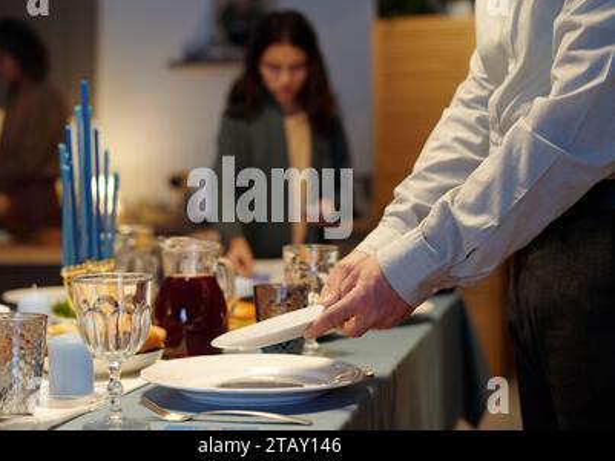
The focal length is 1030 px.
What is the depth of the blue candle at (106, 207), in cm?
152.1
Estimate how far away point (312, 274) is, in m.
1.38
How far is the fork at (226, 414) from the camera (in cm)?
93.3
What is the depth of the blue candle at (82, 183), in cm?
148.8
